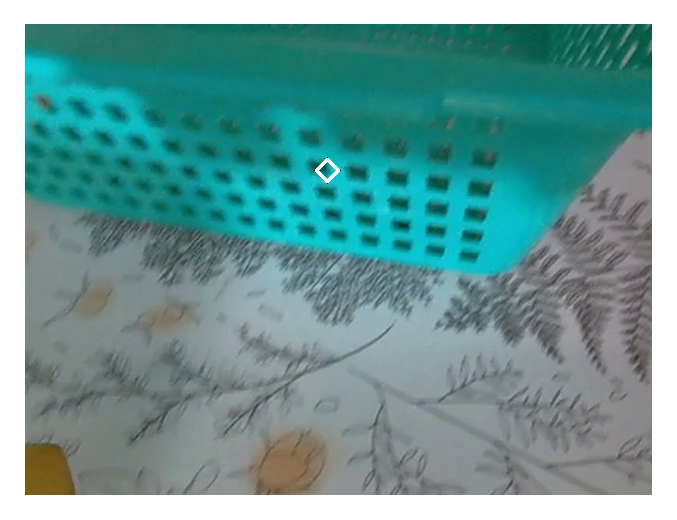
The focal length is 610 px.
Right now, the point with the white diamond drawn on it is 9 cm from the gripper tips.
